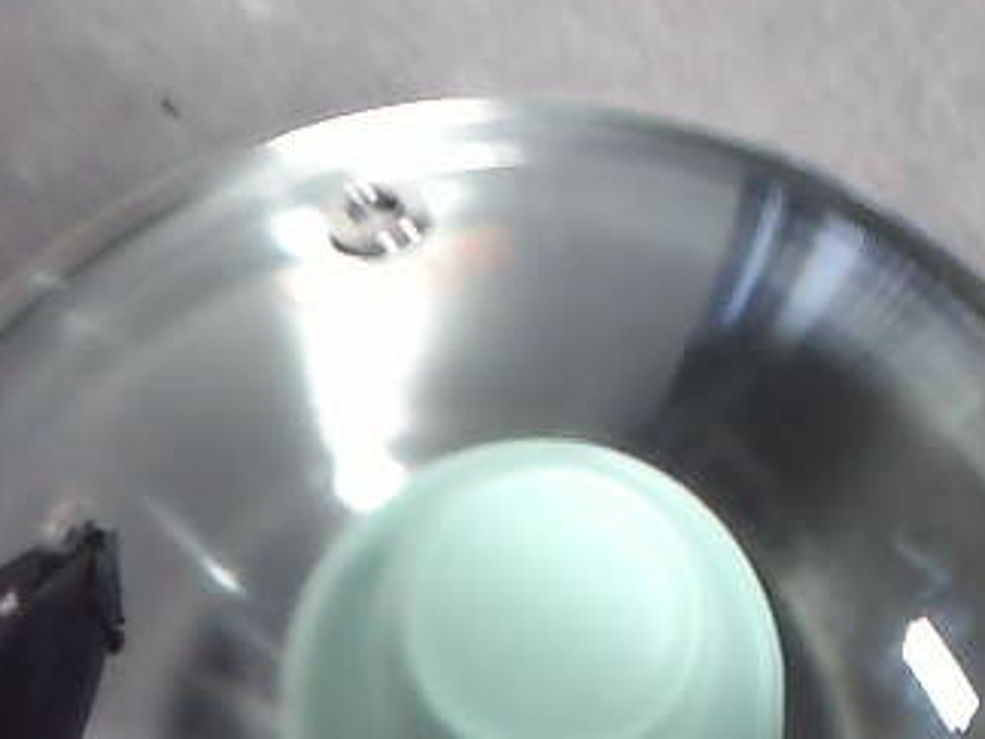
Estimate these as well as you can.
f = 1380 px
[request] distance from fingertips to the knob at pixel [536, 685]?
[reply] approx. 1.4 cm
